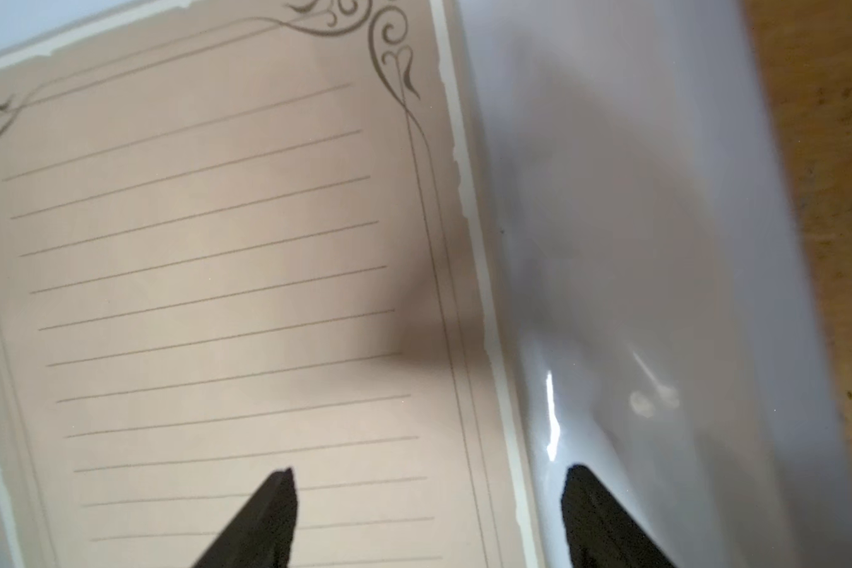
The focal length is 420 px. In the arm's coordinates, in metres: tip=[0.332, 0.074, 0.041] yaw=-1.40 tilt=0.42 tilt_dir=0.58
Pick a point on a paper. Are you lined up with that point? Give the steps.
Paper: pixel (198, 178)
Spot straight below the gripper: (437, 431)
Offset right in the picture ≈ -0.072 m
Offset up in the picture ≈ 0.067 m
Picture right, in the arm's axes = (cos(yaw), sin(yaw)) = (cos(-1.40), sin(-1.40)) = (0.170, -0.985)
Picture up, in the arm's axes = (-sin(yaw), cos(yaw)) = (0.985, 0.170)
Move = offset right × picture right + offset up × picture up = -0.072 × (0.170, -0.985) + 0.067 × (0.985, 0.170) = (0.054, 0.082) m
Target = tip + move = (0.332, 0.074) + (0.054, 0.082) = (0.386, 0.156) m
Length of the move = √(0.054² + 0.082²) = 0.098 m
Lined up (within 0.02 m)? 0.098 ≥ 0.02, so no
